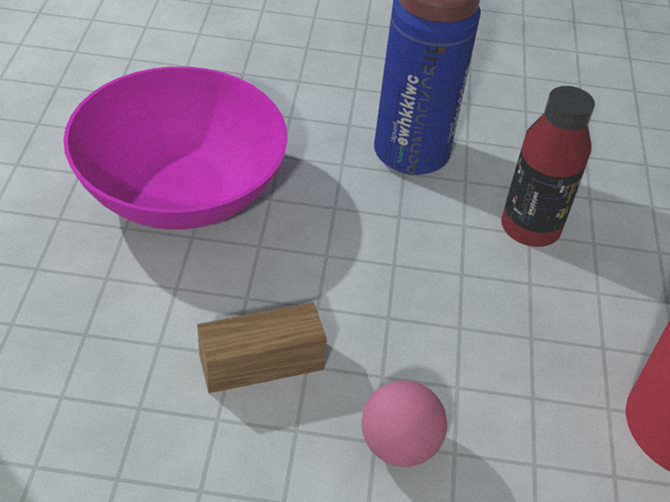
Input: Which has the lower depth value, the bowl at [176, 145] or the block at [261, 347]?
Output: Closer: the block
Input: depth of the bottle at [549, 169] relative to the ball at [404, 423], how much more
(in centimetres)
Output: Looks like 10.7 cm.
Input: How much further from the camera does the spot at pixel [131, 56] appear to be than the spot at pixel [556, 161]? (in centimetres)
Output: Looks like 17.7 cm.
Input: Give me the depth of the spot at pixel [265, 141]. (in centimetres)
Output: Around 69.3 cm.
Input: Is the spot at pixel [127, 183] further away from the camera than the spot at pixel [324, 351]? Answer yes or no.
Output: yes
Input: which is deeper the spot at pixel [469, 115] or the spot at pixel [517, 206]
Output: The spot at pixel [469, 115] is the more distant one.
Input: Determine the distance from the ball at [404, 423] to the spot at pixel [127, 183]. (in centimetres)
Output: My estimate is 29.2 cm.
